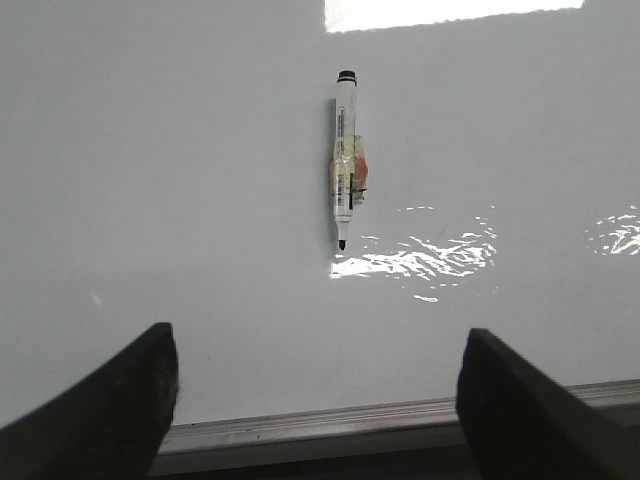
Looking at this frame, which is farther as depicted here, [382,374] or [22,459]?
[382,374]

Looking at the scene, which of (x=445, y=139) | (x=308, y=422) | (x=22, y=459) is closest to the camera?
(x=22, y=459)

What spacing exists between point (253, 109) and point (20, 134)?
0.591 feet

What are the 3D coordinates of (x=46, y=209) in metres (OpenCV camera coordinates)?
(-0.210, -0.008, 0.380)

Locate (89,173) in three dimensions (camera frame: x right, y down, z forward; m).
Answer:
(-0.179, -0.036, 0.385)

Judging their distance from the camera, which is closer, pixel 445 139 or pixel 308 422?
pixel 308 422

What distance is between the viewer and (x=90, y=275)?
37.7 cm

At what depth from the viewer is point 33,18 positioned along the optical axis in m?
0.395

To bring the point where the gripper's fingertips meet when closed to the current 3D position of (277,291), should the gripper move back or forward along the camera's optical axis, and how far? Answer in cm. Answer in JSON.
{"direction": "forward", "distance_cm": 26.7}

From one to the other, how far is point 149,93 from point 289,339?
0.223 metres

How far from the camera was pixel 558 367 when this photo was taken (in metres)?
0.390

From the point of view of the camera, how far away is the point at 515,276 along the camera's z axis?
39.6 cm

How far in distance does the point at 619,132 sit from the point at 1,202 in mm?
494

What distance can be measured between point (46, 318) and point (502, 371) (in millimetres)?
369

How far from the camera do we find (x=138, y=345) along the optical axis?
9.8 cm

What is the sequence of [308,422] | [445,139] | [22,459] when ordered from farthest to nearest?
[445,139]
[308,422]
[22,459]

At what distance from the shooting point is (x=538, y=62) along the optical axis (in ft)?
1.358

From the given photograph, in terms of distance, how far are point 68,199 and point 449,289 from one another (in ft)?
0.998

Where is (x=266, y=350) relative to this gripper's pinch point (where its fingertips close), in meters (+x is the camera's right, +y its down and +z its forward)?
(-0.041, 0.067, 0.262)

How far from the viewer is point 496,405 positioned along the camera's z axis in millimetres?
96

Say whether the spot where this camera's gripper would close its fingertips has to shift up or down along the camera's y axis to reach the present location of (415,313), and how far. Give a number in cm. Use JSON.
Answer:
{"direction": "down", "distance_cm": 4.0}

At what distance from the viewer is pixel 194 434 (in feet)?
1.204

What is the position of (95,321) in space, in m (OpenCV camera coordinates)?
(-0.169, 0.076, 0.373)

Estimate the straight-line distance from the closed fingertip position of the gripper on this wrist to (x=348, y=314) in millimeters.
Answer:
272

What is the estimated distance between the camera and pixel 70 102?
0.390 metres

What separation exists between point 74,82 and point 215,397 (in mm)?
268
